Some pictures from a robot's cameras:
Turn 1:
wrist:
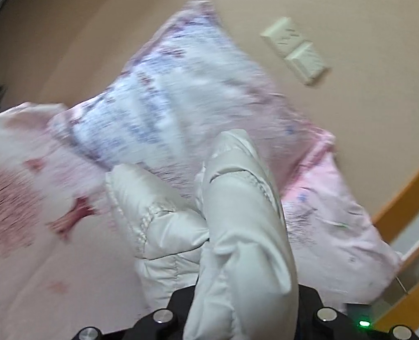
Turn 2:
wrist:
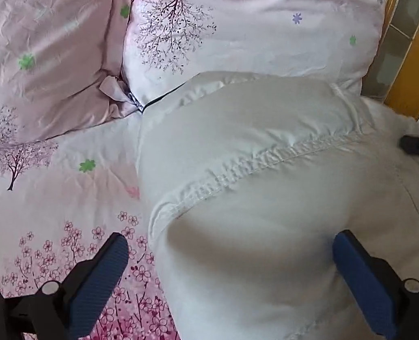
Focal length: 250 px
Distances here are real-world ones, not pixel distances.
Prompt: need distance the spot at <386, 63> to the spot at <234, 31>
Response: ~137.5 centimeters

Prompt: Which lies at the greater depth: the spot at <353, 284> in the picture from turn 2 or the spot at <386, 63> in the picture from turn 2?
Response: the spot at <386, 63> in the picture from turn 2

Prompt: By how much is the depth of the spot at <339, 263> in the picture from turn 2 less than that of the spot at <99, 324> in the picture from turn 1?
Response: 11.1 centimeters

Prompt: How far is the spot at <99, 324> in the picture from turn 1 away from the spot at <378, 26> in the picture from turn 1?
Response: ~92.0 centimeters

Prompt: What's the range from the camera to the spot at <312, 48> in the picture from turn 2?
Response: ~35.6 centimeters

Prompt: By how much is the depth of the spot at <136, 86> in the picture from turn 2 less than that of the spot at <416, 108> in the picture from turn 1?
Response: 26.7 centimeters

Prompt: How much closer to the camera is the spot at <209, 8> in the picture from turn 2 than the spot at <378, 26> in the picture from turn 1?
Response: 23.4 centimeters

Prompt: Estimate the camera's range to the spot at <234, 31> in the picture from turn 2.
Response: ~32.7 centimeters

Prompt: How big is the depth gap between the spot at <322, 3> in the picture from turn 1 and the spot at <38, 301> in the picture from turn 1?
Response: ~35.2 centimeters

